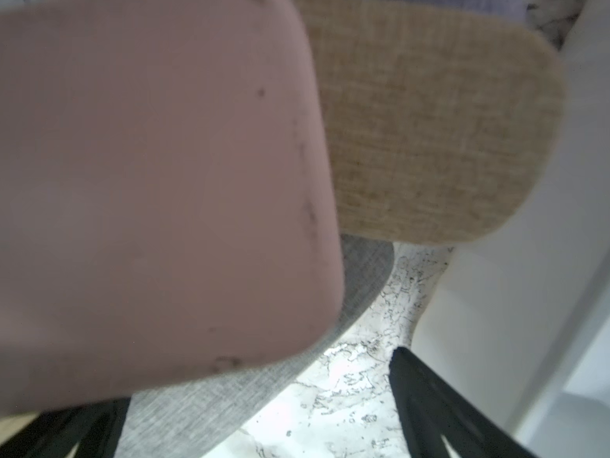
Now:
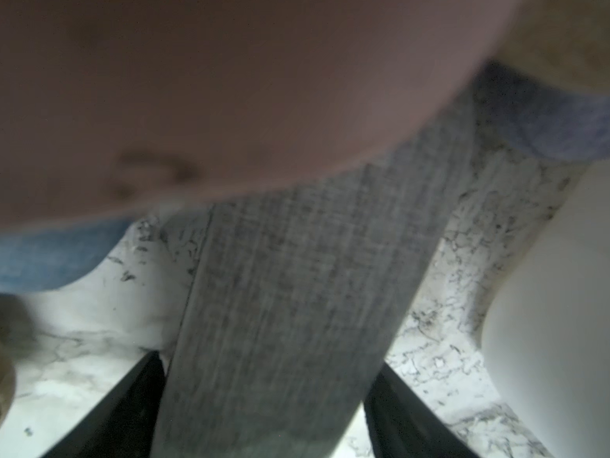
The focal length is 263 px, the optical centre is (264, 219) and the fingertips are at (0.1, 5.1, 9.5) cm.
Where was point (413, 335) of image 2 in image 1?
[364, 358]
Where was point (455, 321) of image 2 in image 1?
[394, 345]
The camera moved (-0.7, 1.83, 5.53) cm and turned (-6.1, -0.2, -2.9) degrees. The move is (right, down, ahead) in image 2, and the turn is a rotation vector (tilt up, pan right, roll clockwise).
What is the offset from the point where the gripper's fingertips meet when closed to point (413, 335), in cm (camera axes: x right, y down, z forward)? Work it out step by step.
Match in image 1: (364, 358)
Lens distortion: small
Corrected for the turn = (364, 358) rotated by (6.1, 0.2, 2.9) degrees = (354, 329)
Shift in x = 354 - 413 = -59 px
Pixels from centre = 354 - 264 = 90 px
Depth = (focal length · move right - pixels from centre · move ahead) / shift = (263 · (-0.7) - 90 · 5.53) / (-59) = (-184.1 - 497.7) / (-59) = -681.8 / (-59) = 11.6 cm
Right of the camera ≈ 6.6 cm
Down from the camera ≈ 4.8 cm
Offset = (right, down, depth) - fingertips = (6.6, 4.8, 11.6) - (0.1, 5.1, 9.5) = (6.5, -0.3, 2.1) cm
Between the fingers? no
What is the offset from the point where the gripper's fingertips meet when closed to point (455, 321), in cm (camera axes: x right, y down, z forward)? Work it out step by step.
Match in image 1: (394, 345)
Lens distortion: small
Corrected for the turn = (394, 345) rotated by (6.1, 0.2, 2.9) degrees = (384, 318)
Shift in x = 384 - 455 = -71 px
Pixels from centre = 384 - 264 = 120 px
Depth = (focal length · move right - pixels from centre · move ahead) / shift = (263 · (-0.7) - 120 · 5.53) / (-71) = (-184.1 - 663.6) / (-71) = -847.7 / (-71) = 11.9 cm
Right of the camera ≈ 8.7 cm
Down from the camera ≈ 4.3 cm
Offset = (right, down, depth) - fingertips = (8.7, 4.3, 11.9) - (0.1, 5.1, 9.5) = (8.6, -0.8, 2.4) cm
Between the fingers? no
